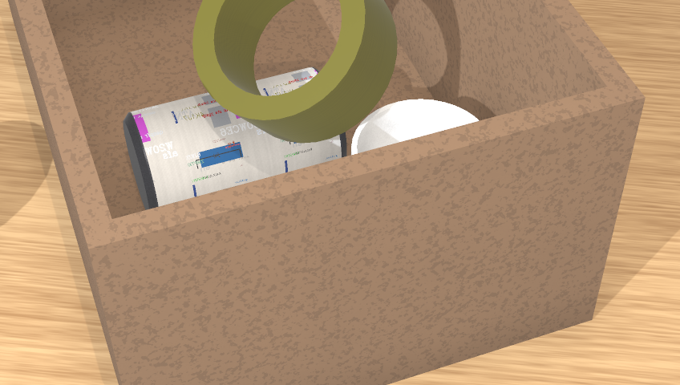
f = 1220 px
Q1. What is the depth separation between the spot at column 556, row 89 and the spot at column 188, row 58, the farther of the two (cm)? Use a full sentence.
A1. The front-to-back separation from the spot at column 556, row 89 back to the spot at column 188, row 58 is 21.5 centimetres.

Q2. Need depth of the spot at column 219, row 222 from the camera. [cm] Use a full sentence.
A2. The z-distance from the camera to the spot at column 219, row 222 is 51.7 centimetres.

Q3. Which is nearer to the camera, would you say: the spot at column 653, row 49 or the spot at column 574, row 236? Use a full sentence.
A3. In the depth comparison of the spot at column 653, row 49 and the spot at column 574, row 236, the closer one is the spot at column 574, row 236.

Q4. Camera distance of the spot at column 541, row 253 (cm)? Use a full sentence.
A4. The distance between the lens and the spot at column 541, row 253 is 62.0 centimetres.

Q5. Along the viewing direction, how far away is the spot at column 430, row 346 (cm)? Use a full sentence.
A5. The distance between the lens and the spot at column 430, row 346 is 64.4 centimetres.

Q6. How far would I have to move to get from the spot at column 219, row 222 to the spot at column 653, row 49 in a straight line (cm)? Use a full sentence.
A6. distance from the spot at column 219, row 222 to the spot at column 653, row 49 is roughly 43.6 centimetres

